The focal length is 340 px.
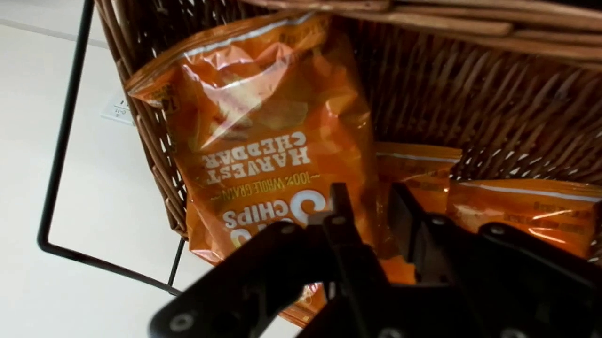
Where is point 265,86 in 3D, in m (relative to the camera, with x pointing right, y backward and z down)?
(-0.019, -0.167, -0.041)

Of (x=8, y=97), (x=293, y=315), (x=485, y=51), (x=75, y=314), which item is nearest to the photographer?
(x=485, y=51)

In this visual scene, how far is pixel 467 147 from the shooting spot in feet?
0.682

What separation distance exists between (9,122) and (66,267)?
0.280 m

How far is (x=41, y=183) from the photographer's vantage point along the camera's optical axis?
535 millimetres

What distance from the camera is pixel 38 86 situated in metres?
0.601

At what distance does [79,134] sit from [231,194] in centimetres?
49.7

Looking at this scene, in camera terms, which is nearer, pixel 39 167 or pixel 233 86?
pixel 233 86

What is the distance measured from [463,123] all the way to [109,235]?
1.650ft

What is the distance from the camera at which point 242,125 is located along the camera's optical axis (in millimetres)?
180

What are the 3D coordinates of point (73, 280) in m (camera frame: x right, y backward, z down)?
(-0.323, -0.486, 0.155)

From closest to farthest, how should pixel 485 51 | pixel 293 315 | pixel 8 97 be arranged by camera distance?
pixel 485 51 → pixel 293 315 → pixel 8 97

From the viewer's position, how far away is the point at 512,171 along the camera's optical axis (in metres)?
0.217

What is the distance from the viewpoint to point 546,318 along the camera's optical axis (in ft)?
0.335

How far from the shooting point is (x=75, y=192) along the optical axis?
53.1cm

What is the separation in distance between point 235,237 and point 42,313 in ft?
1.462

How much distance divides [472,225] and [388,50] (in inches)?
4.99

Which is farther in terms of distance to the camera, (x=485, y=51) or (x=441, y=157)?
(x=441, y=157)

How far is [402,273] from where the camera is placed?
22.0 centimetres

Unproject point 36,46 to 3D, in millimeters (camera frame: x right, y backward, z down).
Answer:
(-488, -633, -228)

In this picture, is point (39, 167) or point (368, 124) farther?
point (39, 167)

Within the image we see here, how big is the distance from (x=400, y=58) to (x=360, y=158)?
54 millimetres

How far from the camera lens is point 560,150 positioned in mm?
187
